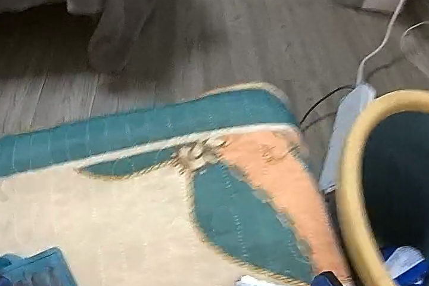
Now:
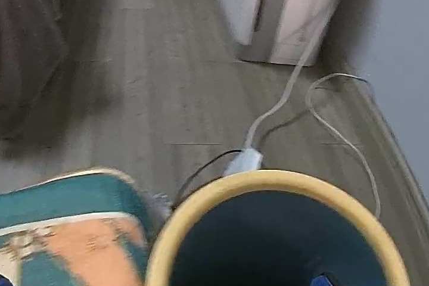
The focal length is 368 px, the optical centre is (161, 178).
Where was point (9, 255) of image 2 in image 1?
[177, 169]
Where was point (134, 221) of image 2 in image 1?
[299, 137]
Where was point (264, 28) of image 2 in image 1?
out of view
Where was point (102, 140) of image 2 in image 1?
[213, 74]
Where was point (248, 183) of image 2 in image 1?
[404, 102]
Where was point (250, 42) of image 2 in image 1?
out of view
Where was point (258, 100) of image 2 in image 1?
[358, 42]
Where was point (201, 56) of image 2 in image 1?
out of view
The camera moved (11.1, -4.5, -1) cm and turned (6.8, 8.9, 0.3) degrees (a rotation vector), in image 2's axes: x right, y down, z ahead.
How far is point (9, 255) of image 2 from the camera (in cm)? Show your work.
In image 1: (177, 169)
Lens distortion: too large to triangulate
Estimated depth ~ 32.5 cm
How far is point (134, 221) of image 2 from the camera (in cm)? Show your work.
In image 1: (299, 137)
Lens distortion: too large to triangulate
Estimated depth ~ 37.8 cm
